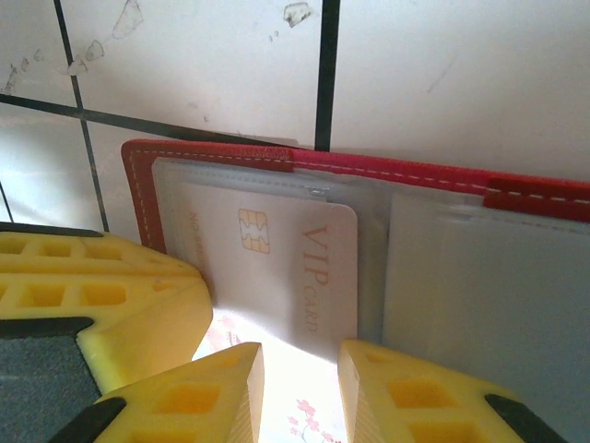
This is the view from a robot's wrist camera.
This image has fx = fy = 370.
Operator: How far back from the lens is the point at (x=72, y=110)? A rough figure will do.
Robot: I'd estimate 13 cm.
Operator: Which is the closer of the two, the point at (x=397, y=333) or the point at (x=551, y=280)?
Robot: That would be the point at (x=551, y=280).
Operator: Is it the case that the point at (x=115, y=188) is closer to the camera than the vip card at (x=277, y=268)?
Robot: no
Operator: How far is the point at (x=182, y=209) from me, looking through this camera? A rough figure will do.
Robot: The camera is 11 cm from the point at (x=182, y=209).
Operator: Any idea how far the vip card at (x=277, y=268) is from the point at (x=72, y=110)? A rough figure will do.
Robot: It comes to 10 cm.
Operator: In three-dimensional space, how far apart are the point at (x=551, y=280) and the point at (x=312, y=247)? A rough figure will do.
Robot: Close to 5 cm.
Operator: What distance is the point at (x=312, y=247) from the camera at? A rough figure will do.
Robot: Roughly 9 cm from the viewpoint.
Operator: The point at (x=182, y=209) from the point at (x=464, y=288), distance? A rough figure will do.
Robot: It comes to 8 cm.
